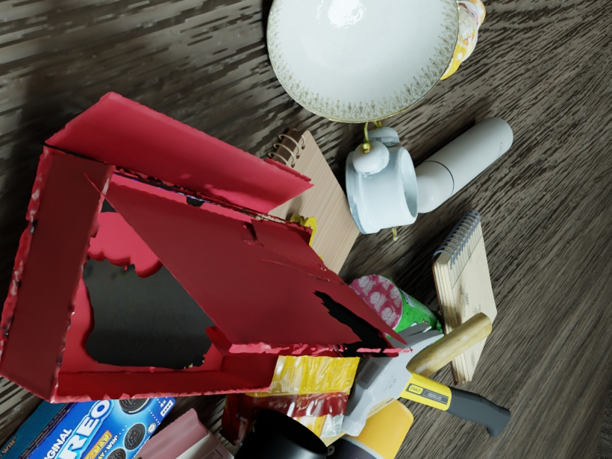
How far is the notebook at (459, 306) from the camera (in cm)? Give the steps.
Edge pixels: (475, 210), (455, 383)
Physical size across the view: about 22.6 cm
Size in pixels = sqrt((475 - 455)^2 + (383 - 210)^2) = 174 px
Focal length: about 680 px
Distance = focal length * physical size / size in pixels = 680 * 22.6 / 174 = 88.3 cm
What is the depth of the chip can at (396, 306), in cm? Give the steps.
Edge pixels: (363, 275), (438, 331)
Physical size across the view: about 10.8 cm
Size in pixels = sqrt((438 - 363)^2 + (331 - 275)^2) = 94 px
Distance = focal length * physical size / size in pixels = 680 * 10.8 / 94 = 78.1 cm
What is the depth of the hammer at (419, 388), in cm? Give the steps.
Edge pixels: (344, 412), (510, 412)
Physical size across the view: about 18.4 cm
Size in pixels = 510 - 344 = 166 px
Distance = focal length * physical size / size in pixels = 680 * 18.4 / 166 = 75.4 cm
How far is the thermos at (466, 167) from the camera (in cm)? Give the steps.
Edge pixels: (417, 196), (510, 126)
Physical size across the view: about 14.2 cm
Size in pixels = sqrt((510 - 417)^2 + (196 - 126)^2) = 116 px
Distance = focal length * physical size / size in pixels = 680 * 14.2 / 116 = 83.2 cm
